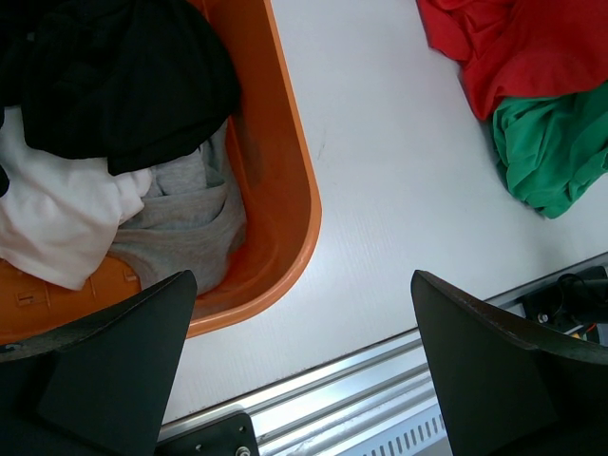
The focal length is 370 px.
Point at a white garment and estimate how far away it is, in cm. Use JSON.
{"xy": [64, 208], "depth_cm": 25.0}
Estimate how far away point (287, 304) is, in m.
0.39
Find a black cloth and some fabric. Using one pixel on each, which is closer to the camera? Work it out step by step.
Black cloth: at (129, 80), depth ≈ 23.9 cm
Fabric: at (552, 140), depth ≈ 51.9 cm
Comparison: 23.9 < 51.9
Answer: black cloth
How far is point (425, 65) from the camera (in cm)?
53.2
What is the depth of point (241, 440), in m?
0.34
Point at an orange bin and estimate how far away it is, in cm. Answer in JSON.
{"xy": [267, 149], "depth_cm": 28.0}
